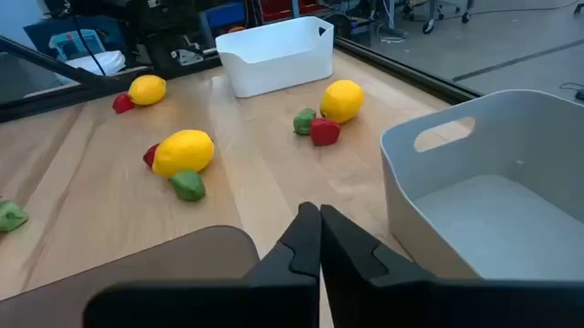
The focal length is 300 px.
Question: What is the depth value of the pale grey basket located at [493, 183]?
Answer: Roughly 257mm

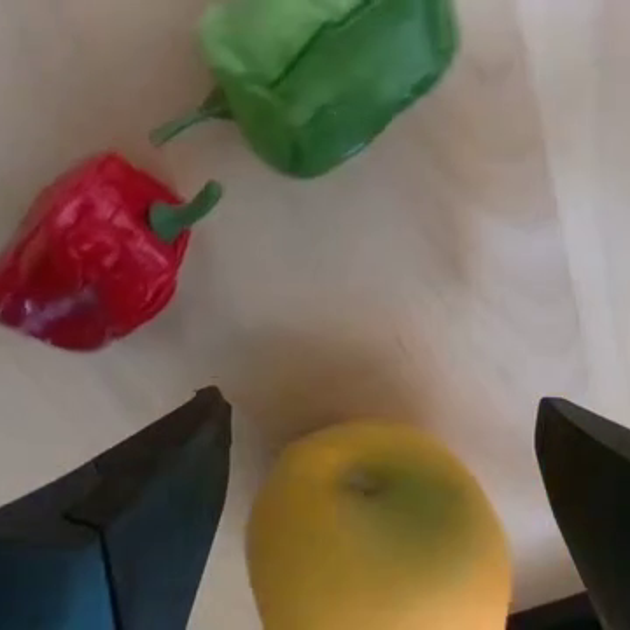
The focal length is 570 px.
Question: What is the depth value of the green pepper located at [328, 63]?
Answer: Roughly 74mm

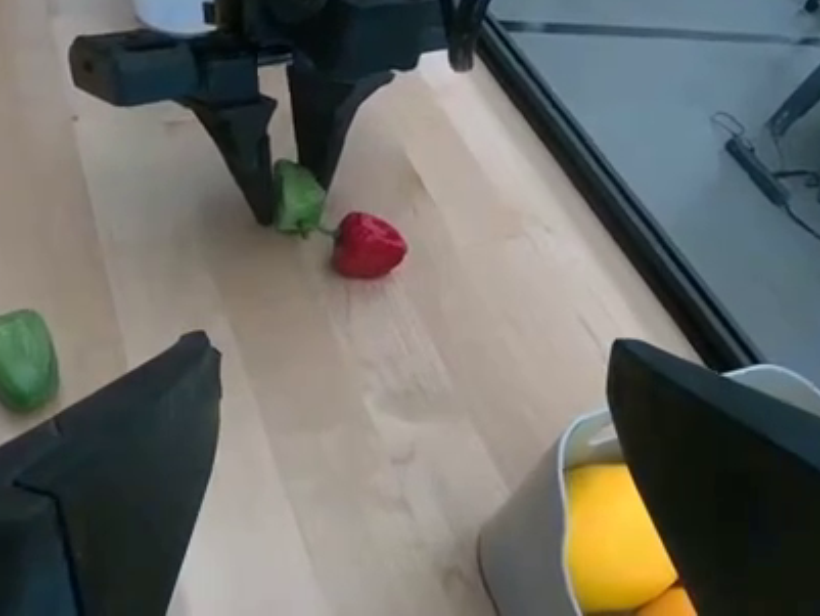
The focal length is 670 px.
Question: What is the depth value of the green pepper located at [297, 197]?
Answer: Roughly 335mm

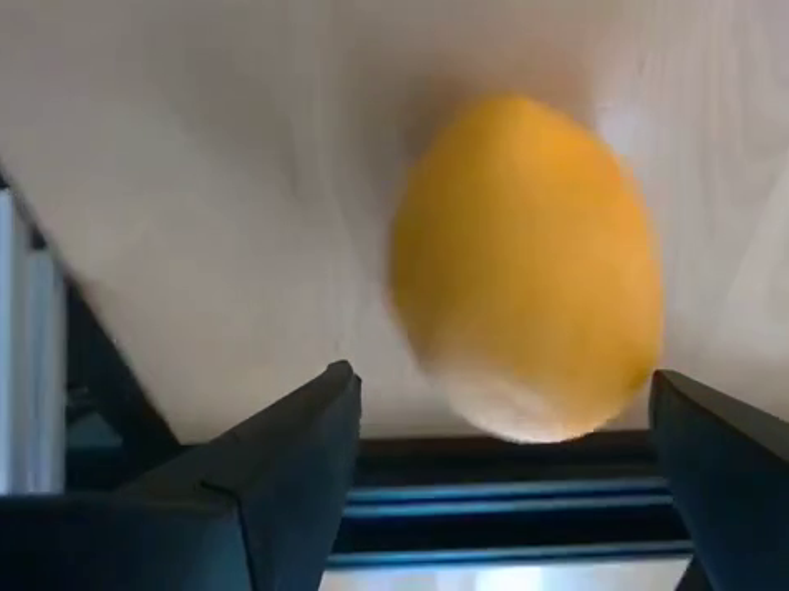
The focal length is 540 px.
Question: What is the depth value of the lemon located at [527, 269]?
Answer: Roughly 92mm

